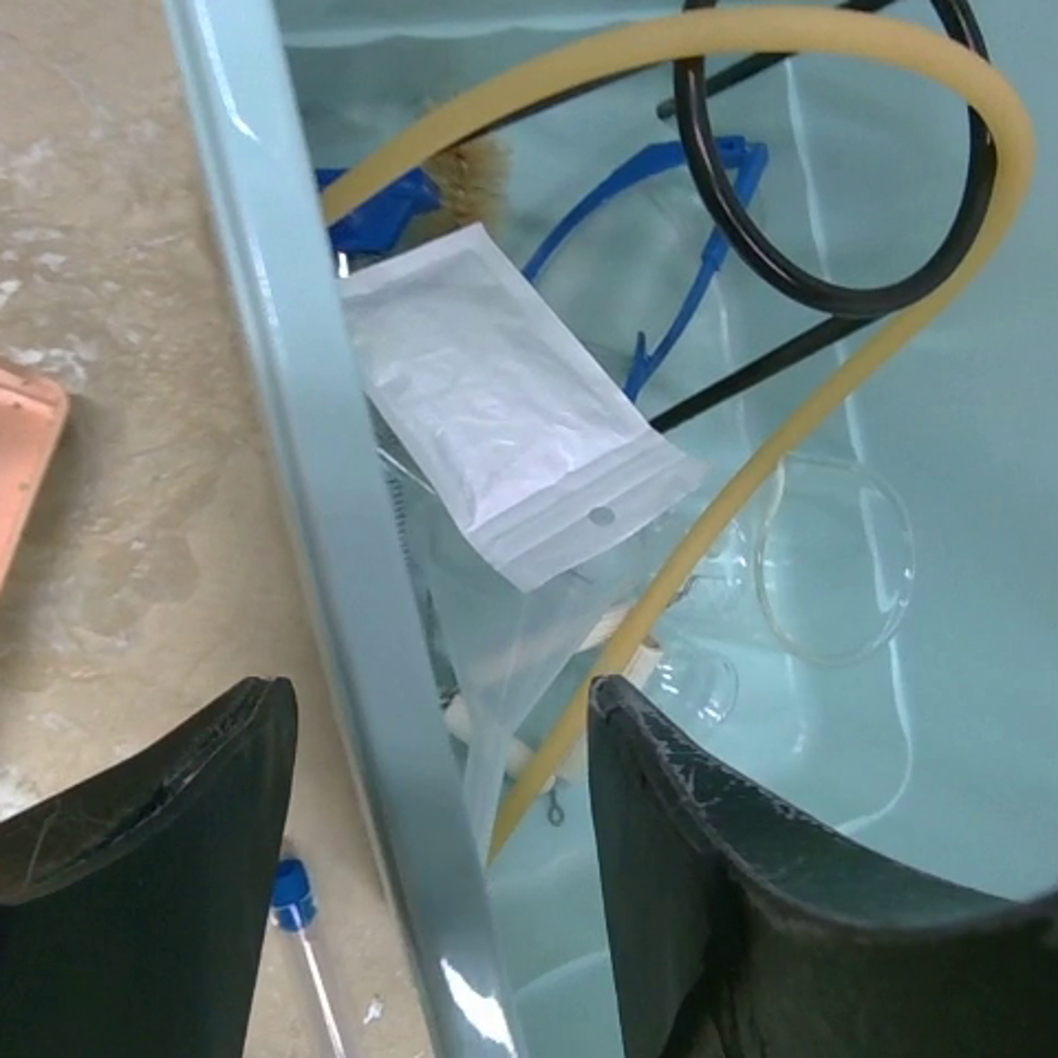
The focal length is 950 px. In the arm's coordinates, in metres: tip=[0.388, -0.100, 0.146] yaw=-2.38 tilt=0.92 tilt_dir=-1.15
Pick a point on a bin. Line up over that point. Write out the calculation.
Bin: pixel (1048, 748)
Spot straight below the gripper: (269, 629)
Gap right in the picture: about 0.202 m
Gap up in the picture: about -0.031 m
Picture right, in the arm's axes = (cos(yaw), sin(yaw)) = (cos(-2.38), sin(-2.38)) = (-0.724, -0.690)
Picture up, in the arm's axes = (-sin(yaw), cos(yaw)) = (0.690, -0.724)
Move = gap right * picture right + gap up * picture up = 0.202 * (-0.724, -0.690) + (-0.031) * (0.690, -0.724) = (-0.168, -0.117) m
Target = tip + move = (0.388, -0.100) + (-0.168, -0.117) = (0.220, -0.217) m
Distance to move = sqrt((-0.168)^2 + (-0.117)^2) = 0.205 m
Lined up to begin with (within 0.02 m)? 0.205 >= 0.02, so no
